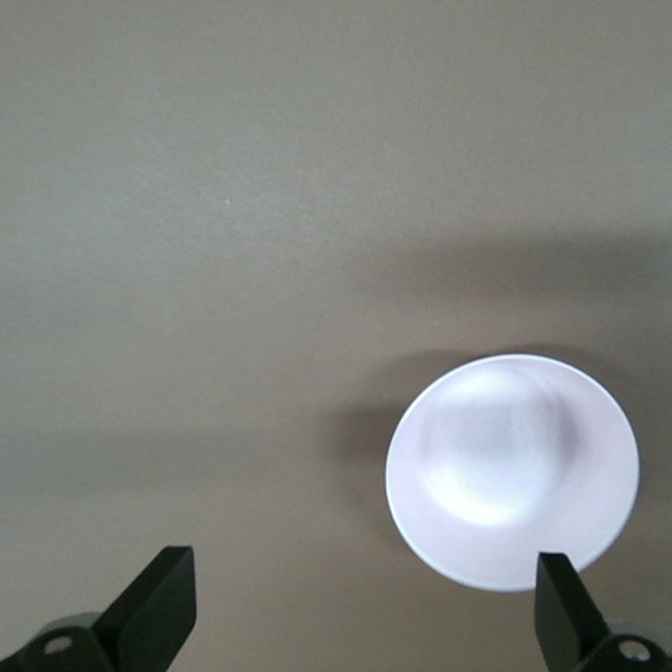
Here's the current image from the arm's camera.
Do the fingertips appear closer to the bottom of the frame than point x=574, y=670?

No.

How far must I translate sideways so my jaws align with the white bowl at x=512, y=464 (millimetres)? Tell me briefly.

It comes to 69mm to the right.

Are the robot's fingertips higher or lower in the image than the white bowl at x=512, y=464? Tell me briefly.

In the image, the robot's fingertips appear lower than the white bowl at x=512, y=464.

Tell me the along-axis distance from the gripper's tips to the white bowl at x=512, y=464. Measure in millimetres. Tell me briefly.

Roughly 150mm.

